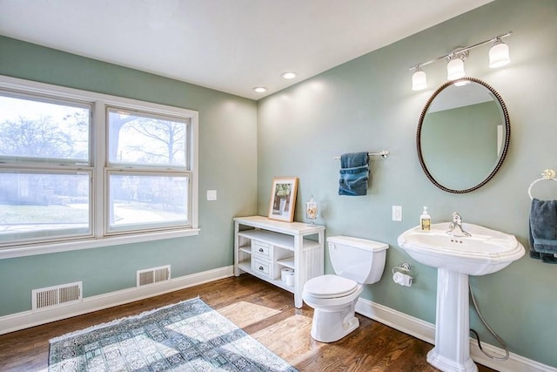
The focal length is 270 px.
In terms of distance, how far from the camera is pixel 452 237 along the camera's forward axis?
1.84 metres

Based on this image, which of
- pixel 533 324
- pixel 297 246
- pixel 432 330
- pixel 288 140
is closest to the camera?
pixel 533 324

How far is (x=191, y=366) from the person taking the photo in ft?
5.93

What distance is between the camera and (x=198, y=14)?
6.23 ft

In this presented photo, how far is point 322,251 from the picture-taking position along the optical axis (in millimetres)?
2854

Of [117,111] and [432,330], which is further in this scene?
[117,111]

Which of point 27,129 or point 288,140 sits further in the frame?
point 288,140

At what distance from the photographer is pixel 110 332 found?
2.21m

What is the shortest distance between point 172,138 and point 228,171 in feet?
2.60

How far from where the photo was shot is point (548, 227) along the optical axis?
1.49 m

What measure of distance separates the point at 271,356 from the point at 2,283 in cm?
228

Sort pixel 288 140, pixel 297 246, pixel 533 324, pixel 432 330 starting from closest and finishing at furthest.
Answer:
pixel 533 324, pixel 432 330, pixel 297 246, pixel 288 140

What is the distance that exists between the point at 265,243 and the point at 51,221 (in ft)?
6.64

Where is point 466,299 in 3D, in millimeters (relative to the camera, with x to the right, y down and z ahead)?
(1195, 721, 1715)

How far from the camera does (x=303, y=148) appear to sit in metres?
3.14

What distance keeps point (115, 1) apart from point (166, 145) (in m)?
1.55

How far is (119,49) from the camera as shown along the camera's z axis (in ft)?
7.93

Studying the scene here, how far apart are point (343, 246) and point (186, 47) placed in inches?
88.3

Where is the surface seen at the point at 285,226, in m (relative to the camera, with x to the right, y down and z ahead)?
(0.08, 0.44, 2.88)

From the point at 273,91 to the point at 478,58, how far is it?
219 centimetres

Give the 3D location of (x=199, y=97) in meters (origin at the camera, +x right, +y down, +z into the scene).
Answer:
(-0.96, -1.09, 3.30)

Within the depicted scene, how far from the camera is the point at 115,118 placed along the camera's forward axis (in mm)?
2770

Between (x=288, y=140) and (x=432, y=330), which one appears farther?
(x=288, y=140)
